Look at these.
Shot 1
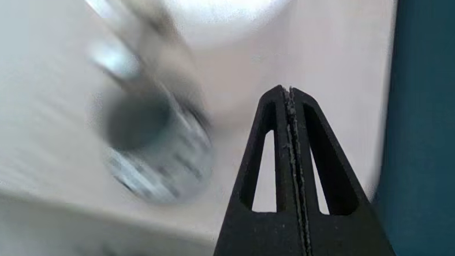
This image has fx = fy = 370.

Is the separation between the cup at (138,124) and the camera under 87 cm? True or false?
True
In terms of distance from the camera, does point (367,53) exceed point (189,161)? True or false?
True
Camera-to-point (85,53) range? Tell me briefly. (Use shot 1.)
Roughly 56.9 cm.
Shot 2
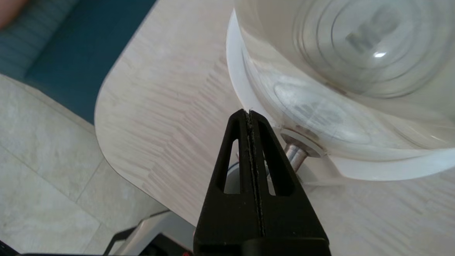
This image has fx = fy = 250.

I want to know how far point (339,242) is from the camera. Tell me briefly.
Close to 36.4 cm.
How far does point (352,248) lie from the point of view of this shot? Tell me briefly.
Depth: 36.0 cm.
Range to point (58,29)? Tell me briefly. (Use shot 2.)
About 92.5 cm.
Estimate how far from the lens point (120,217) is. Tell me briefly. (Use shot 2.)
About 122.5 cm from the camera.
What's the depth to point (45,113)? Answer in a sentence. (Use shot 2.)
I'd say 144.1 cm.
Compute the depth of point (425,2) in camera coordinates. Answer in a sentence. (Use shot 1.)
Its depth is about 92.5 cm.
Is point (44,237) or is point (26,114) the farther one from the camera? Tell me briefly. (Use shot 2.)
Point (26,114), I'd say.
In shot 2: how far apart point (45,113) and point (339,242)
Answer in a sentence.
It's about 166.0 cm.
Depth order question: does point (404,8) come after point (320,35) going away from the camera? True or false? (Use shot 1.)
True
